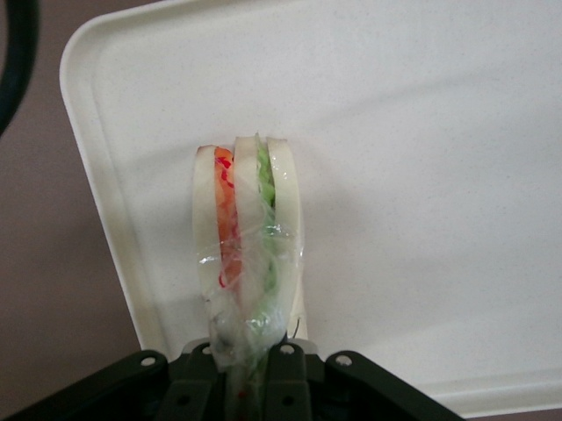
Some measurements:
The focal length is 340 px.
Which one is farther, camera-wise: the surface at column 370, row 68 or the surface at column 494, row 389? That would be the surface at column 494, row 389.
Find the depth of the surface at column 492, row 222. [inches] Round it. It's 8 inches away.
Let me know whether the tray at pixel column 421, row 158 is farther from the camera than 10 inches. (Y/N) N
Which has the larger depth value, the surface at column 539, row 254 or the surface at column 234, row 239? The surface at column 539, row 254 lies farther out.
